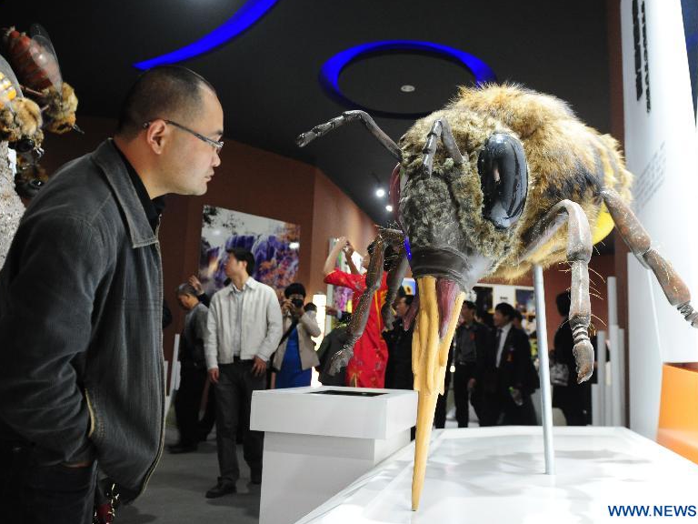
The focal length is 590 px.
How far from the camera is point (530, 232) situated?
4.70ft

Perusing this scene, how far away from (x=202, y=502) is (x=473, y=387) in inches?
138

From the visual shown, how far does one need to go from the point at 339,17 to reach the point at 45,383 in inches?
197

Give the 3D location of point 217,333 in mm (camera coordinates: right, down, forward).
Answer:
(-1008, 547, 4480)

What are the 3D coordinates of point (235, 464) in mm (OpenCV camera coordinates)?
(-795, 1420, 4096)

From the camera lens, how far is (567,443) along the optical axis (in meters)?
2.41

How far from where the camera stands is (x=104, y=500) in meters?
1.41

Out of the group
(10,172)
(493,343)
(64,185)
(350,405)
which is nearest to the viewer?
(64,185)

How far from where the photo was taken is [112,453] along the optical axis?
1.22 meters

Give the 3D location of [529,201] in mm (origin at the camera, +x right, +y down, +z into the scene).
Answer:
(435, -146, 1420)

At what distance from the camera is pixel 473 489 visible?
157cm

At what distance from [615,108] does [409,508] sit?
322 cm

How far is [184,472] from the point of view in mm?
4700

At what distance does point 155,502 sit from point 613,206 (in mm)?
3457

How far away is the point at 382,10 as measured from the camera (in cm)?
521

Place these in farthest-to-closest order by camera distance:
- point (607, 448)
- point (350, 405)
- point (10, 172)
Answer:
point (10, 172) > point (607, 448) > point (350, 405)

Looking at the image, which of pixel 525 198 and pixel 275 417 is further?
pixel 275 417

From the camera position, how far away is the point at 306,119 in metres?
8.02

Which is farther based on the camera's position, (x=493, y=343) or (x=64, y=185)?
(x=493, y=343)

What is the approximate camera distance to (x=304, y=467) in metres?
1.91

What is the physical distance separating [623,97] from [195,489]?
3822 millimetres

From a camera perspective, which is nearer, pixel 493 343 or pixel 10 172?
pixel 10 172

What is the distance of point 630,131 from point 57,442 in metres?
2.98
